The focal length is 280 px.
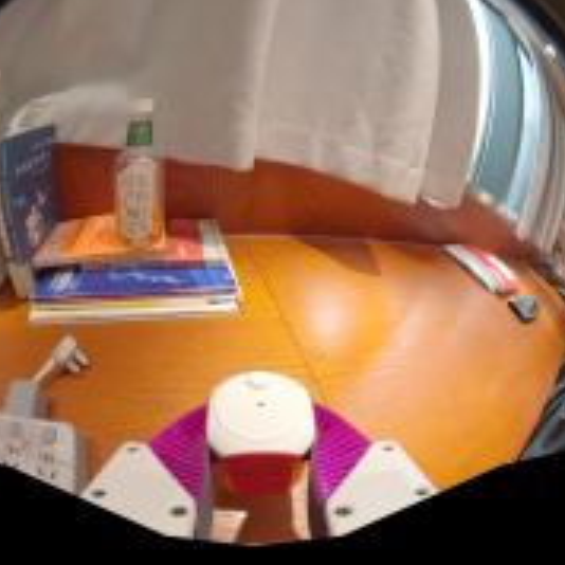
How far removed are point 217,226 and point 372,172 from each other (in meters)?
0.28

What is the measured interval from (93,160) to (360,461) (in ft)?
1.70

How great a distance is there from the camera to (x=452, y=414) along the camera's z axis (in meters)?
0.28

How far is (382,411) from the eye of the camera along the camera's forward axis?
0.890ft

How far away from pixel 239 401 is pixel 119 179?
1.011 ft

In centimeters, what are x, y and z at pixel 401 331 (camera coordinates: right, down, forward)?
(18.5, 7.3, 39.6)

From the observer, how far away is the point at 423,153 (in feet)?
1.23

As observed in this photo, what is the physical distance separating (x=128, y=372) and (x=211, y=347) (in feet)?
0.32

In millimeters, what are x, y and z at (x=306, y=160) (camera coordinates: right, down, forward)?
(47, -224, 474)

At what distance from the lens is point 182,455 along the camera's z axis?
0.283ft

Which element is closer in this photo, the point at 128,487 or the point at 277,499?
the point at 128,487

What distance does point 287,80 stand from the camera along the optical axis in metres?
0.39

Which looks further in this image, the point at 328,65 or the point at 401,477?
the point at 328,65

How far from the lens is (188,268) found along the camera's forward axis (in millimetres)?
372

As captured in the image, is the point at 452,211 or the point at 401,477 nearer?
the point at 401,477

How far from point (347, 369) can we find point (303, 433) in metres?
0.22

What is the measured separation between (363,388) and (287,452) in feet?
0.73

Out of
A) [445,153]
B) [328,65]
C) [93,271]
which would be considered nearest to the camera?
[93,271]

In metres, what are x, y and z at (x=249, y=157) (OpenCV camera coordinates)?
(-0.040, -0.164, 0.335)

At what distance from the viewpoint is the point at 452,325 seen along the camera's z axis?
442mm

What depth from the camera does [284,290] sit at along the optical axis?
0.42m

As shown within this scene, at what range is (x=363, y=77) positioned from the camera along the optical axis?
0.36 meters

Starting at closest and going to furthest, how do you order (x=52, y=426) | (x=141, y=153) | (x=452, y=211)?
(x=52, y=426), (x=141, y=153), (x=452, y=211)
